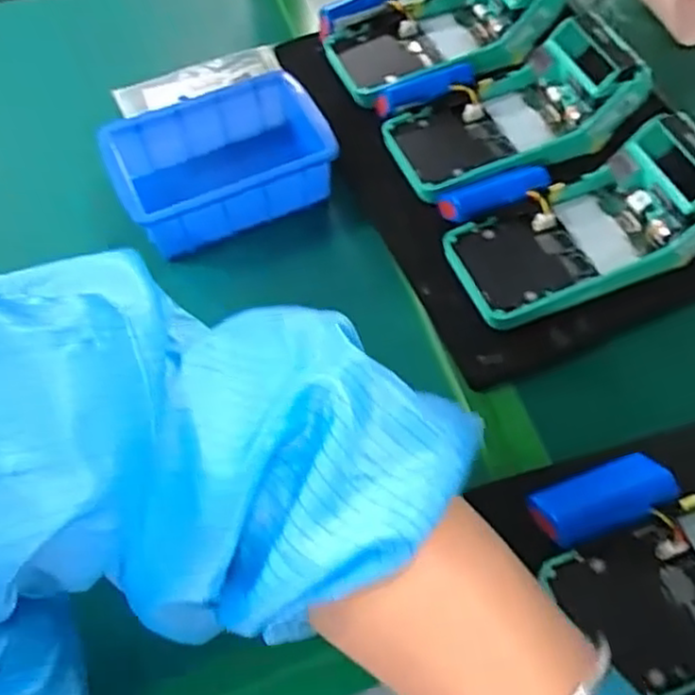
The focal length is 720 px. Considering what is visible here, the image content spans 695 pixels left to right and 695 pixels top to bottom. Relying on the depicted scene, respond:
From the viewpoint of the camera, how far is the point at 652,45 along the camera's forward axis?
0.595 meters

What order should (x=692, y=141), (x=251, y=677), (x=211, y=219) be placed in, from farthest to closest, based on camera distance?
(x=211, y=219)
(x=692, y=141)
(x=251, y=677)

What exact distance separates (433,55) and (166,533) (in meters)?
0.441

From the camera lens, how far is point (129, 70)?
653 millimetres

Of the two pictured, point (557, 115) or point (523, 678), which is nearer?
point (523, 678)

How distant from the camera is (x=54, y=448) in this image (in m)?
0.211

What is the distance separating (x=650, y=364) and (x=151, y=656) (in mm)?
325

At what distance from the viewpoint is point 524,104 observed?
1.690ft

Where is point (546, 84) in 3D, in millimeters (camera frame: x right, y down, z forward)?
(140, -186, 499)

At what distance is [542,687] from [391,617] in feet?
0.165

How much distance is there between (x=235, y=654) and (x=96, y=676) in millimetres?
68

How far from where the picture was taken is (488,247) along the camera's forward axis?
0.450 metres

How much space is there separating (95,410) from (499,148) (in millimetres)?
369

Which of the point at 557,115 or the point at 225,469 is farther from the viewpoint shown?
the point at 557,115

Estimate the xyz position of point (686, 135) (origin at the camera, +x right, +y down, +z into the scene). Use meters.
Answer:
(0.201, -0.126, 0.419)

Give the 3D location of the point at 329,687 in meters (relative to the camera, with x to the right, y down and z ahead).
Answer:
(-0.009, 0.169, 0.362)

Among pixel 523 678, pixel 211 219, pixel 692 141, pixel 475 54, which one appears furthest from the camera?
pixel 475 54

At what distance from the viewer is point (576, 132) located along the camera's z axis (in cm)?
48.1

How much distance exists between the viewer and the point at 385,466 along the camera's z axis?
235 millimetres

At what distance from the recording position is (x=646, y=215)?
1.439 ft

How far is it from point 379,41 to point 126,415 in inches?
16.11

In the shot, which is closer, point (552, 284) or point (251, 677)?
point (251, 677)

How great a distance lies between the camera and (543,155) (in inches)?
19.04
